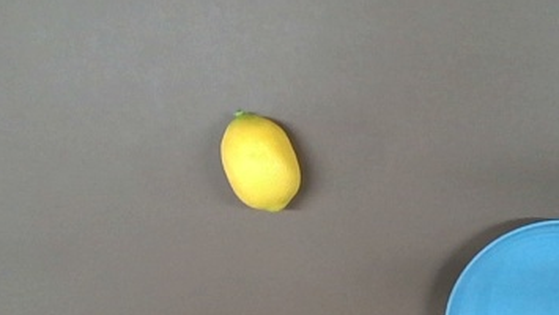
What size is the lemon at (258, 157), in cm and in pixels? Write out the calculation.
Real span ≈ 9.4 cm
Edge pixels: (239, 110), (279, 210)
Span in the image = √((279 - 239)² + (210 - 110)²) = 108 px
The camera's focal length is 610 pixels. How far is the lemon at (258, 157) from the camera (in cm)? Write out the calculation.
Depth = focal length · real span / span in the image = 610 · 9.4 / 108 = 53.1 cm
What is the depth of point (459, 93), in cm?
53.5
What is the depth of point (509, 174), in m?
0.543
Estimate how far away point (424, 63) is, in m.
0.534
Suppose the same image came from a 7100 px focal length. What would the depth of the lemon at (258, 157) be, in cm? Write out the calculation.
Depth = focal length · real span / span in the image = 7100 · 9.4 / 108 = 618.0 cm
